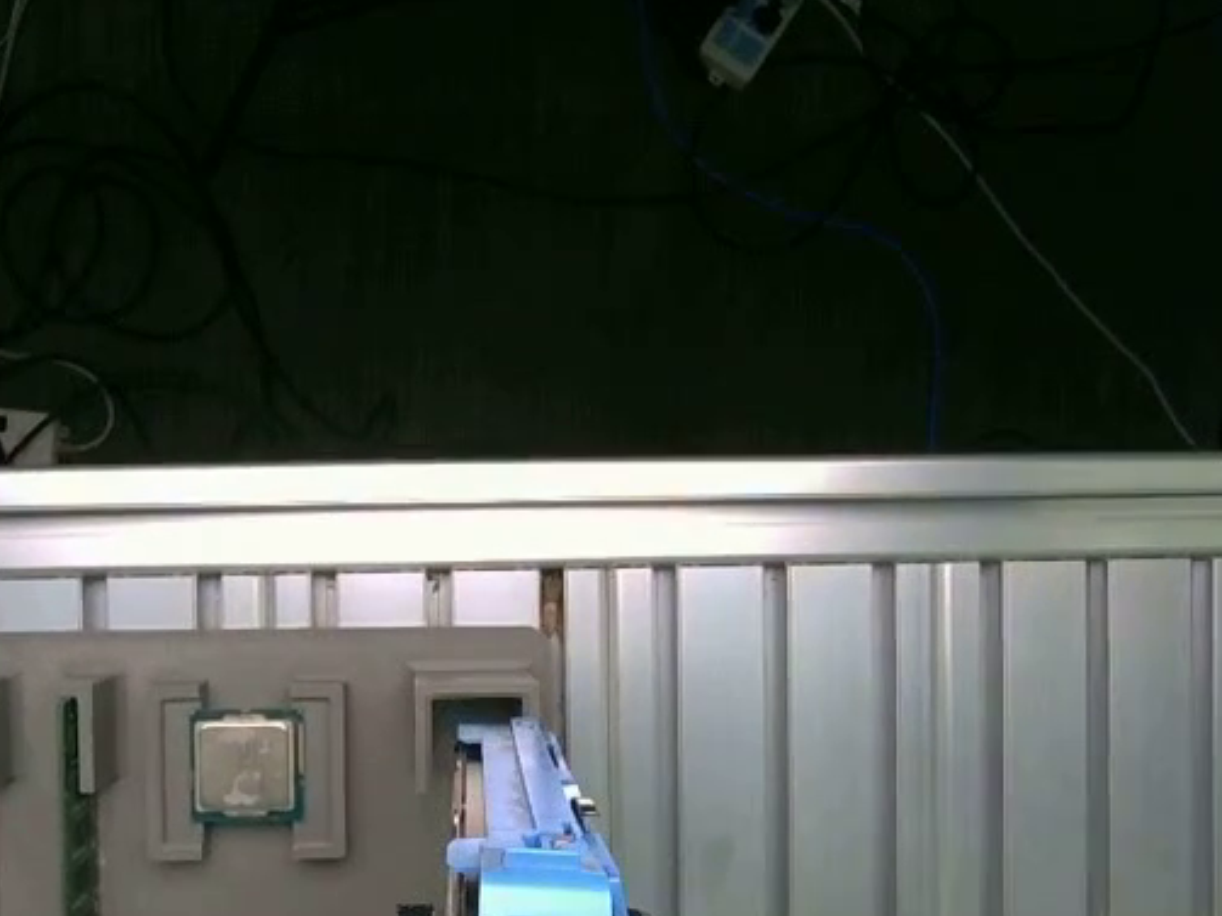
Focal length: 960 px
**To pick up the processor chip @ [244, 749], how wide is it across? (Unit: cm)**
3.5 centimeters

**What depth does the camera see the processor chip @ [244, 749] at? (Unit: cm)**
31.4 centimeters

